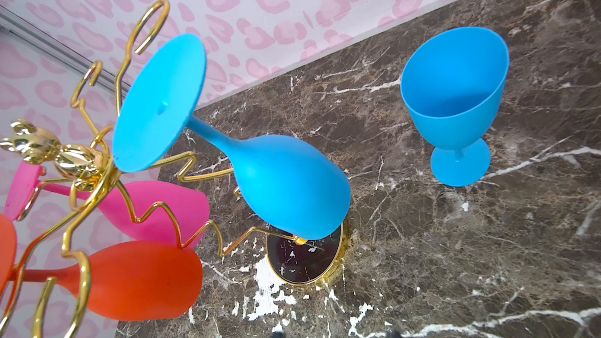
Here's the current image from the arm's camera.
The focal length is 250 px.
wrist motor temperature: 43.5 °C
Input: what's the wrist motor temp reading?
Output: 43.5 °C
Input: distance camera the blue goblet at x=456, y=90
Measure in inches. Return JSON.
Output: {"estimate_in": 10.7}
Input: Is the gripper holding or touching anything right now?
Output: No gripper contact is visible.
Input: Grasp planning: width of the blue goblet at x=456, y=90, in inches? Return JSON.
Output: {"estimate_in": 3.2}
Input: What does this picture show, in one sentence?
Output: Colorful plastic goblets hang on a gold wire stand, with one more standing on a brown marble-look surface.
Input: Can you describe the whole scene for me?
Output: A gold wire rack holds upside-down plastic goblets in blue, pink and red-orange on a dark marble-patterned surface. Another blue goblet stands upright on its own to the right. Behind them is a pale surface with pink leopard-style spots.
Input: What's the end-to-end length of the blue goblet at x=456, y=90, in inches? Return JSON.
Output: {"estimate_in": 7.0}
